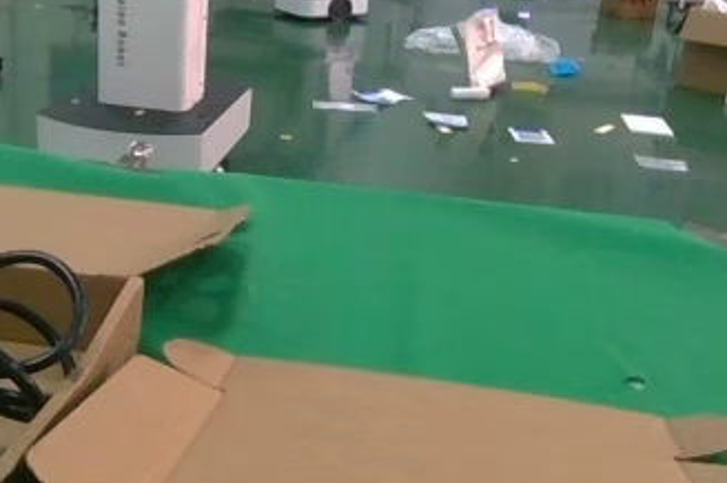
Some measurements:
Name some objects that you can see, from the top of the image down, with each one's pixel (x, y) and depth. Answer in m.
clear plastic bag: [519, 45], 4.833 m
white paper sheet: [648, 125], 3.879 m

